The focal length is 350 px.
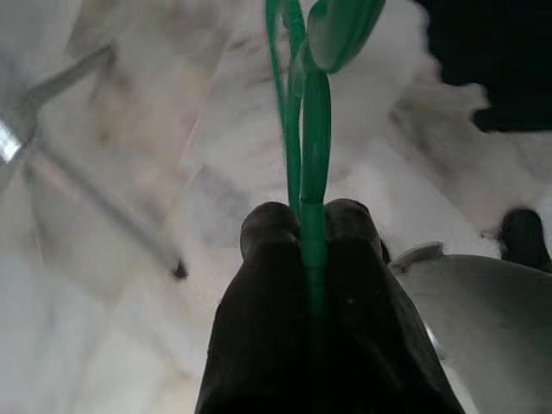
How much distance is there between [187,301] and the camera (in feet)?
2.035

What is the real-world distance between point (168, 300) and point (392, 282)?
619mm

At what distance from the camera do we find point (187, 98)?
0.630 meters

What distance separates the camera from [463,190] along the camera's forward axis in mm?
571

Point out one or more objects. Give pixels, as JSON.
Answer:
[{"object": "green hanger", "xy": [303, 129]}]

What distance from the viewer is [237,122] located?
61.5cm

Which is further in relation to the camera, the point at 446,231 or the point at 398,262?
the point at 446,231

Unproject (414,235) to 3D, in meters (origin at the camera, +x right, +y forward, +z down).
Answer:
(0.233, 0.576, 0.045)

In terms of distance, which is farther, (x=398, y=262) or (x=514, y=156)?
(x=514, y=156)

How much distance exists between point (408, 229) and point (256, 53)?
1.335 feet

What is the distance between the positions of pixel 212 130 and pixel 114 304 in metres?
0.379

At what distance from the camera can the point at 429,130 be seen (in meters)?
0.579

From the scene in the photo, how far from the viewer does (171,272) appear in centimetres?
62.2

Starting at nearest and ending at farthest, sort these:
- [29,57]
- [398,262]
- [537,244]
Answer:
[398,262] < [537,244] < [29,57]

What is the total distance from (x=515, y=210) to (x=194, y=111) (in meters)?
0.576

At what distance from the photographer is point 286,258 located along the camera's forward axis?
0.223 feet

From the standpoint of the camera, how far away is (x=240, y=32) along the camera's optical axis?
2.024ft

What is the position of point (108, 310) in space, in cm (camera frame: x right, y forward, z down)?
(-32.3, 66.0, 19.7)
